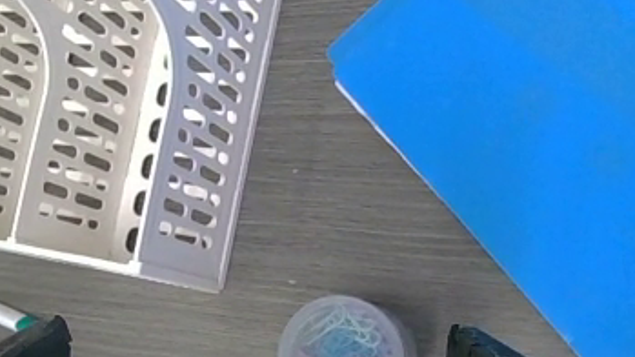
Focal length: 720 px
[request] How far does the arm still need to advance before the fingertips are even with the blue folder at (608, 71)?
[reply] 8.1 inches.
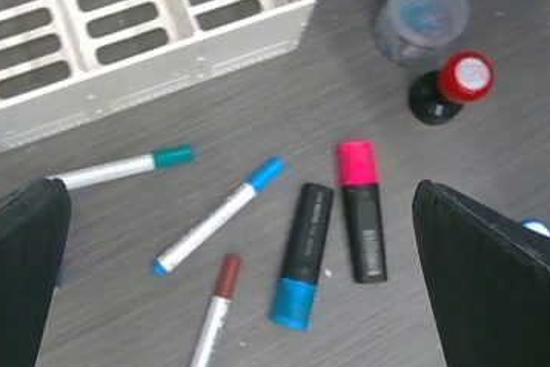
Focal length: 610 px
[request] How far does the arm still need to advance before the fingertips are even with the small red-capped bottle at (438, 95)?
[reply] 8.8 inches.
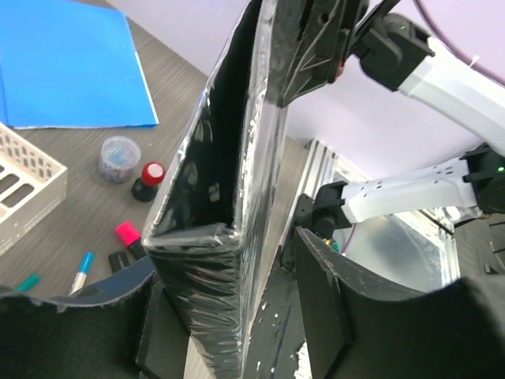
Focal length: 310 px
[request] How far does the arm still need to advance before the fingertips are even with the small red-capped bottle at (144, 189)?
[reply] 9.7 inches.
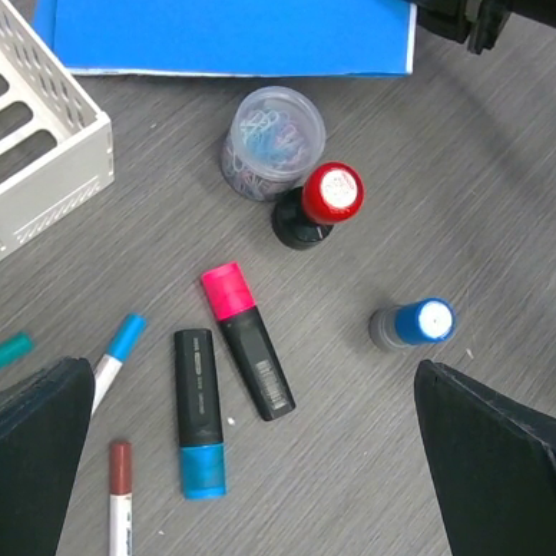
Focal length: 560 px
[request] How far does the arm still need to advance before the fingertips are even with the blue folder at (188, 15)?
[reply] 11.7 inches.
